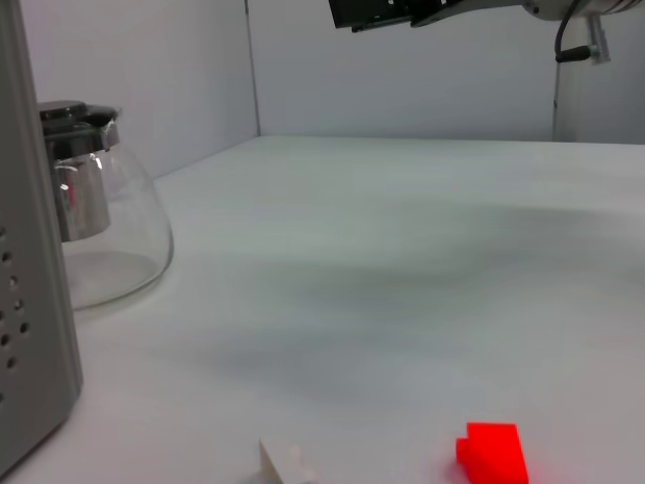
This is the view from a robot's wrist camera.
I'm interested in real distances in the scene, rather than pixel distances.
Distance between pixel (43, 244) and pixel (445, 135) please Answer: 66.5 cm
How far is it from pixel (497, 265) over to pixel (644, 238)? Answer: 11.8 cm
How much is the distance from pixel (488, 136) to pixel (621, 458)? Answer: 62.5 cm
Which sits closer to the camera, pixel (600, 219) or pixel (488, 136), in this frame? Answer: pixel (600, 219)
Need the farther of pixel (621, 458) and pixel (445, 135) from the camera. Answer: pixel (445, 135)
